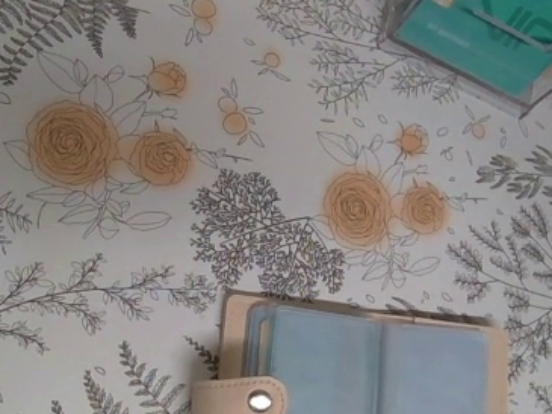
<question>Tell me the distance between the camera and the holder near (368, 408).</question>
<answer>0.281 m</answer>
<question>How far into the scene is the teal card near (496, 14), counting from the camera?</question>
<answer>0.336 m</answer>
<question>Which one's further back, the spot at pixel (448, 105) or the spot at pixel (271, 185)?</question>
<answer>The spot at pixel (448, 105)</answer>
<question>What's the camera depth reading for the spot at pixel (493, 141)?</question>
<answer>0.364 m</answer>
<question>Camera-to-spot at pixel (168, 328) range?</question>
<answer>0.258 m</answer>
